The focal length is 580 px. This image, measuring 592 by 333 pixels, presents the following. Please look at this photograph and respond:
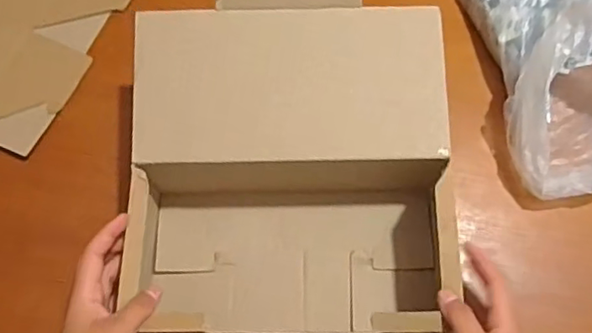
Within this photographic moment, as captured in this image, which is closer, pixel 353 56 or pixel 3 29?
pixel 353 56

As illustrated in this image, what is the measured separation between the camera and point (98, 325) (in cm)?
42.5

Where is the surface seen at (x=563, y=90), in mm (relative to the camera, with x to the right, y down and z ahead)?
(279, -79, 614)

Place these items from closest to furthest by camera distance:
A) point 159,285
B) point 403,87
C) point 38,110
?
point 403,87 → point 159,285 → point 38,110

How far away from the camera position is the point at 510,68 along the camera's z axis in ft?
1.895

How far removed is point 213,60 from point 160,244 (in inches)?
7.26

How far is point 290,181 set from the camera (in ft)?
1.854

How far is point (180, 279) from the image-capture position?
55.0 centimetres

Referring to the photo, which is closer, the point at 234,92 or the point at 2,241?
the point at 234,92

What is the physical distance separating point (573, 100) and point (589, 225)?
13.2 cm

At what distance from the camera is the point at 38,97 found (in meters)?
0.615

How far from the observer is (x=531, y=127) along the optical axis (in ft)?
1.761

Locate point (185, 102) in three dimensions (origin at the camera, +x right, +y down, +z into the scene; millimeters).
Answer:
(-97, -56, 505)

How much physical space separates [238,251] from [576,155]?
0.341 meters

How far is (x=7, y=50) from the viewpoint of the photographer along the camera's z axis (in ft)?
2.059

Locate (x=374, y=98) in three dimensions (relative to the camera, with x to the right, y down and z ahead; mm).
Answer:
(67, -58, 500)

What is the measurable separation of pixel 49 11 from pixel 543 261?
0.580 m

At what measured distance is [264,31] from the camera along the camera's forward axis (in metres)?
0.512

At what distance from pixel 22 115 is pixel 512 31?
509mm

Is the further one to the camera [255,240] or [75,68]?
[75,68]

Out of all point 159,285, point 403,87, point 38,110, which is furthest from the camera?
point 38,110

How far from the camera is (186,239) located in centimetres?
56.4

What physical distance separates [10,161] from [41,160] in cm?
3.1
